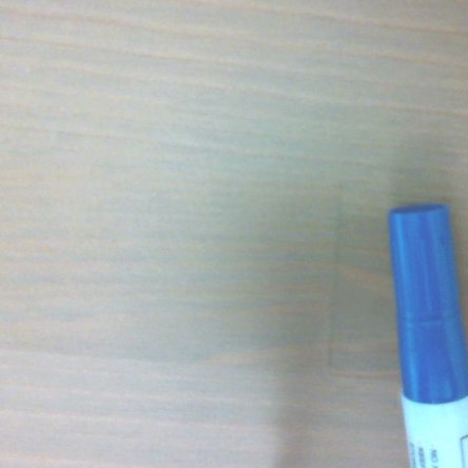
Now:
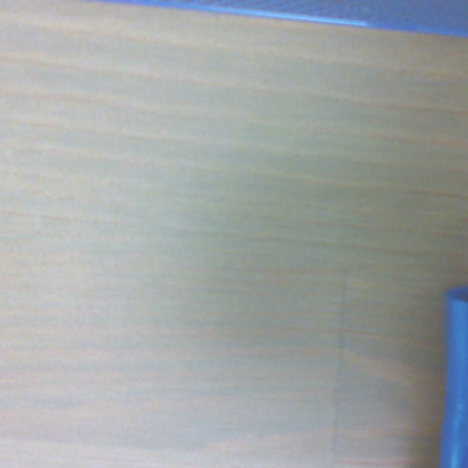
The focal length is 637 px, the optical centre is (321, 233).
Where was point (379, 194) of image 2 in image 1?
[374, 111]
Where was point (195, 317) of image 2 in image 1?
[199, 231]
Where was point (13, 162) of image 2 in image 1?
[31, 80]
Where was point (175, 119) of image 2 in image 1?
[182, 38]
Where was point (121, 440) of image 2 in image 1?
[128, 352]
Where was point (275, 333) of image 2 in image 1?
[275, 247]
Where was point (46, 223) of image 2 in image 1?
[61, 139]
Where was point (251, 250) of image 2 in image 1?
[252, 166]
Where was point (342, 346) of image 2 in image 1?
[338, 260]
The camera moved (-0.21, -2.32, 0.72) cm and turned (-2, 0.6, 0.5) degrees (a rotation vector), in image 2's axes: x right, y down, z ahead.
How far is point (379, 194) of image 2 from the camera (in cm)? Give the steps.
Same point in image 1: (374, 111)
Lens distortion: small
Corrected for the turn = (374, 111) rotated by (2, -0.6, -0.5) degrees = (366, 87)
Parallax in y = 87 - 194 = -107 px
Pixels from centre = 87 - 233 = -146 px
Depth = (focal length × move down - pixels from centre × move ahead) / parallax = (637 × (-2.32) - (-146) × 0.72) / (-107) = (-1477.84 - (-105.12)) / (-107) = -1372.72 / (-107) = 12.8 cm
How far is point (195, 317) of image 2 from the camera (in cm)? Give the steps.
Same point in image 1: (199, 231)
Lens distortion: small
Corrected for the turn = (199, 231) rotated by (2, -0.6, -0.5) degrees = (192, 210)
Parallax in y = 210 - 317 = -107 px
Pixels from centre = 210 - 233 = -23 px
Depth = (focal length × move down - pixels from centre × move ahead) / parallax = (637 × (-2.32) - (-23) × 0.72) / (-107) = (-1477.84 - (-16.56)) / (-107) = -1461.28 / (-107) = 13.7 cm
